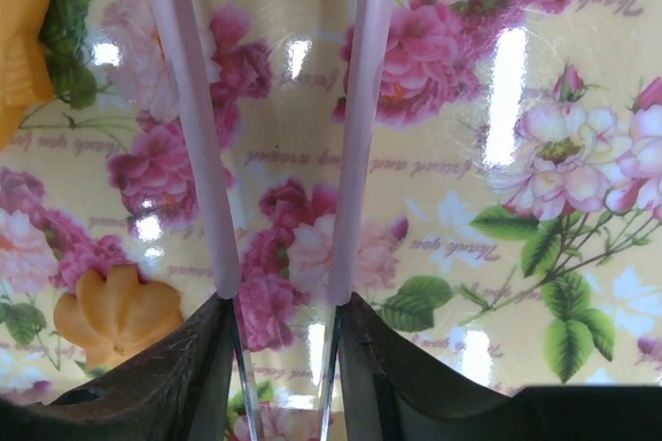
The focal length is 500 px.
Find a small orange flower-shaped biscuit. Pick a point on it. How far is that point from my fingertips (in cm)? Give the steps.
Where the fingertips would meet: pixel (288, 300), depth ≈ 14.9 cm
Small orange flower-shaped biscuit: pixel (117, 317), depth ≈ 15.0 cm
Forward = object depth - fingertip depth = 15.0 - 14.9 = 0.1 cm
Right of the fingertips ≈ -5.2 cm
Down from the fingertips ≈ 0.5 cm
Total distance = √(forward² + right² + down²) = √(0.1² + (-5.2)² + 0.5²) = 5.2 cm
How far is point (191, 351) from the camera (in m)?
0.094
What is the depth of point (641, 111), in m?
0.127
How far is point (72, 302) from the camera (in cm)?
15.9
